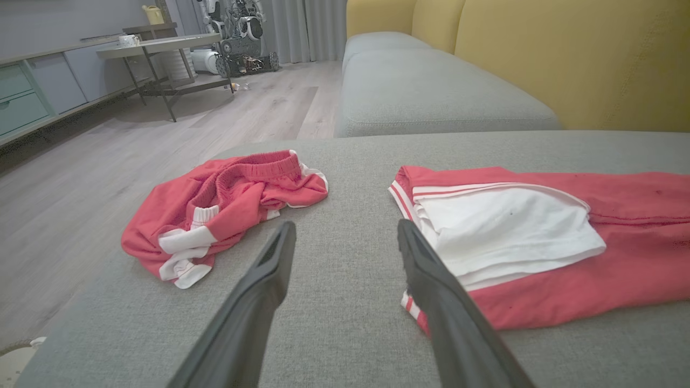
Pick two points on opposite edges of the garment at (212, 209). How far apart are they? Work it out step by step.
Physical size ~ 18.3 cm
Opposite edges: (138, 259), (296, 155)
Size in the image = sqrt((296 - 138)**2 + (259 - 155)**2) = 189 px
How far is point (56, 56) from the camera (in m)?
1.466
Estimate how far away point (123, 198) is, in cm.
103.7
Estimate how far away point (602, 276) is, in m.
0.192
